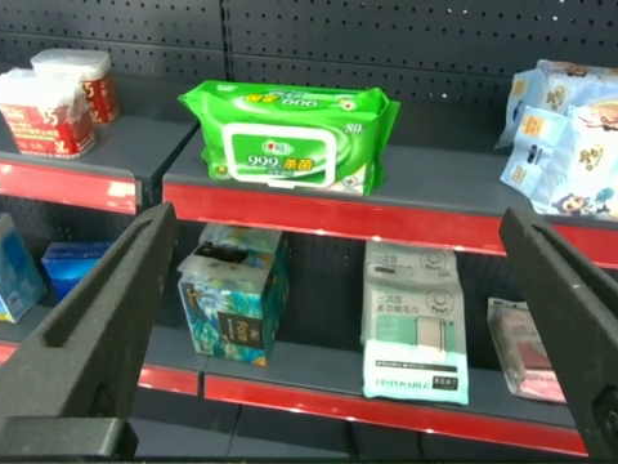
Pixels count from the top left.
Input: Say how far the green wipes pack at <289, 135> is from the shelf at <439, 174>. (Unit: millimetres)
Output: about 204 mm
Input: Quick one: depth of pixel <361, 77>? (Unit: millimetres)
Output: about 659 mm
Input: Between the shelf at <439, 174> and the green wipes pack at <289, 135>, which is at greater depth?
Output: the shelf
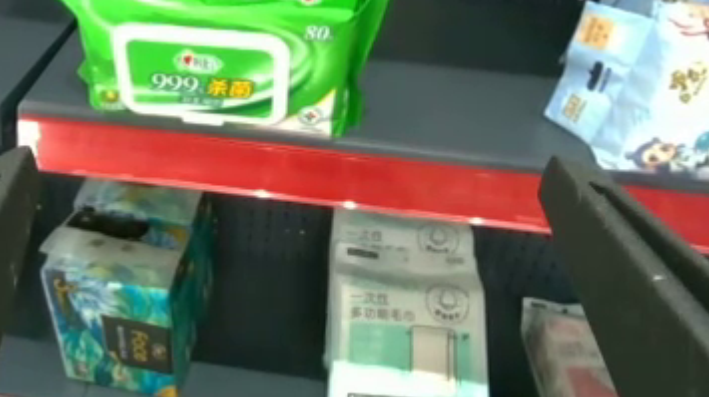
Input: Say how far the green wipe pack at <214, 34> is from pixel <232, 392>. (Unit: millimetres)
Output: about 461 mm
Input: Quick one: depth of the green wipe pack at <214, 34>? (Unit: millimetres)
Output: about 400 mm
Input: Between pixel <20, 378> and pixel <276, 26>, which is at greater depth?
Output: pixel <20, 378>
